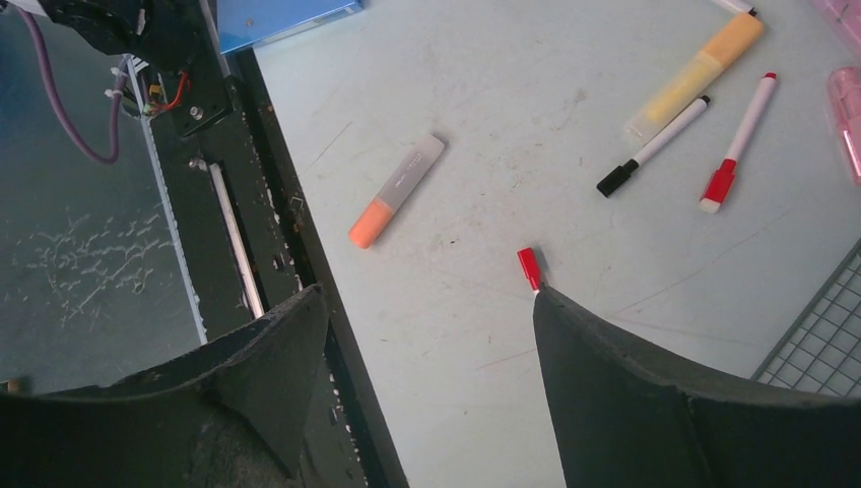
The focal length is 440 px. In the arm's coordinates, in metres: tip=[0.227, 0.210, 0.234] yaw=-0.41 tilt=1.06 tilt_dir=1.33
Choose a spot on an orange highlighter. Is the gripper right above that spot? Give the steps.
Orange highlighter: at (422, 157)
Going straight down, the gripper lands at: (509, 302)
Gap right in the image ~ -0.071 m
Gap up in the image ~ 0.127 m
Image right, in the arm's axes = (cos(yaw), sin(yaw)) = (cos(-0.41), sin(-0.41)) = (0.917, -0.399)
Image up, in the arm's axes = (-sin(yaw), cos(yaw)) = (0.399, 0.917)
Move = gap right * image right + gap up * image up = -0.071 * (0.917, -0.399) + 0.127 * (0.399, 0.917) = (-0.014, 0.145) m
New position = tip + move = (0.227, 0.210) + (-0.014, 0.145) = (0.213, 0.355) m
Length of the move = sqrt((-0.014)**2 + 0.145**2) = 0.146 m
Lined up (within 0.02 m)? 0.146 >= 0.02, so no
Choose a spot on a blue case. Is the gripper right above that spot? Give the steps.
Blue case: at (255, 20)
Going straight down, the gripper lands at: (509, 302)
Gap right in the image ~ -0.254 m
Gap up in the image ~ 0.293 m
Image right, in the arm's axes = (cos(yaw), sin(yaw)) = (cos(-0.41), sin(-0.41)) = (0.917, -0.399)
Image up, in the arm's axes = (-sin(yaw), cos(yaw)) = (0.399, 0.917)
Move = gap right * image right + gap up * image up = -0.254 * (0.917, -0.399) + 0.293 * (0.399, 0.917) = (-0.116, 0.370) m
New position = tip + move = (0.227, 0.210) + (-0.116, 0.370) = (0.111, 0.580) m
Length of the move = sqrt((-0.116)**2 + 0.370**2) = 0.388 m
Lined up (within 0.02 m)? 0.388 >= 0.02, so no
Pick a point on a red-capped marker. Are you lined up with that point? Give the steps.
Red-capped marker: at (719, 187)
Going straight down, the gripper lands at: (509, 302)
Gap right in the image ~ 0.157 m
Gap up in the image ~ 0.082 m
Image right, in the arm's axes = (cos(yaw), sin(yaw)) = (cos(-0.41), sin(-0.41)) = (0.917, -0.399)
Image up, in the arm's axes = (-sin(yaw), cos(yaw)) = (0.399, 0.917)
Move = gap right * image right + gap up * image up = 0.157 * (0.917, -0.399) + 0.082 * (0.399, 0.917) = (0.177, 0.013) m
New position = tip + move = (0.227, 0.210) + (0.177, 0.013) = (0.404, 0.223) m
Length of the move = sqrt(0.177**2 + 0.013**2) = 0.177 m
Lined up (within 0.02 m)? 0.177 >= 0.02, so no
